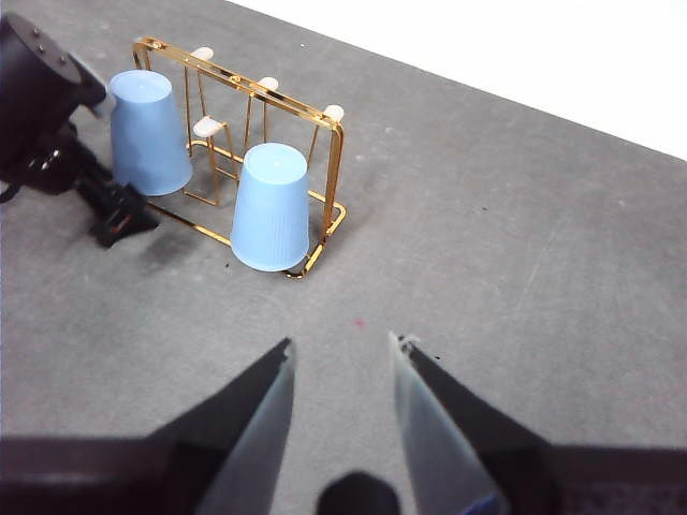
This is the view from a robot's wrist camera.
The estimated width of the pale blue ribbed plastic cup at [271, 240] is 6.7 cm.
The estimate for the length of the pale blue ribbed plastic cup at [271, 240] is 12.5 cm.
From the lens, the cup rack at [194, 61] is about 45.9 cm away.
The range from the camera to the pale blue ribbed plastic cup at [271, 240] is 45.7 cm.
